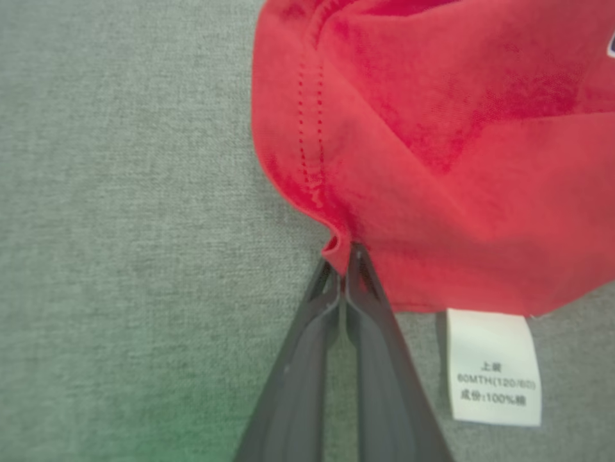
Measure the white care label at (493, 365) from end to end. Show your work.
Real size ~ 3.4 cm
Endpoints: (493, 313), (495, 424)
Size in the image = sqrt((495 - 493)**2 + (424 - 313)**2) = 111 px
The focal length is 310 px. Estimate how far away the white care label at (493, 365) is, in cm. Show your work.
Depth = focal length * real size / size in the image = 310 * 3.4 / 111 = 9.5 cm
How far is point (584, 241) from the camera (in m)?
0.108
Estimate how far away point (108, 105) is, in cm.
11.3
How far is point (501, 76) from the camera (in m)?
0.124
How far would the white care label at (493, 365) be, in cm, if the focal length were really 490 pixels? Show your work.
Depth = focal length * real size / size in the image = 490 * 3.4 / 111 = 15.0 cm
